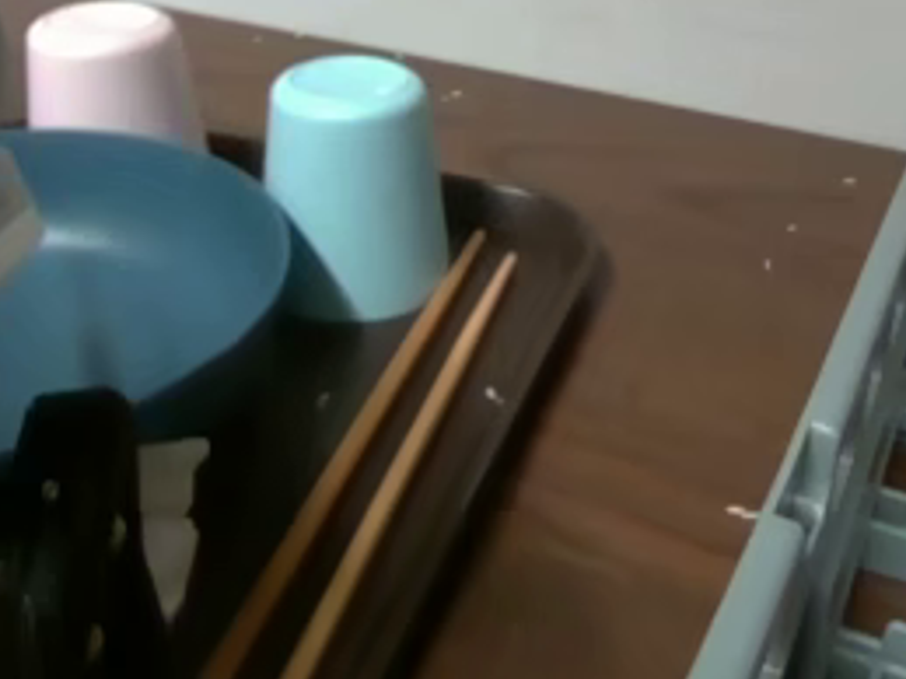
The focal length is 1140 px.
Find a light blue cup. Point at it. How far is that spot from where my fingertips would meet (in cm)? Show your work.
Where the fingertips would meet: pixel (617, 657), depth ≈ 9.5 cm
Light blue cup: pixel (355, 176), depth ≈ 40.7 cm
Forward = object depth − fingertip depth = 40.7 − 9.5 = 31.2 cm
Right of the fingertips ≈ -9.4 cm
Down from the fingertips ≈ -5.8 cm
Distance = √(forward² + right² + down²) = √(31.2² + (-9.4)² + (-5.8)²) = 33.1 cm
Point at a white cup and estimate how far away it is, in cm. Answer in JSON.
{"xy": [106, 50], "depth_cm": 44.0}
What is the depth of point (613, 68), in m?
0.654
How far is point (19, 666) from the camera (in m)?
0.086
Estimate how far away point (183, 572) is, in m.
0.313
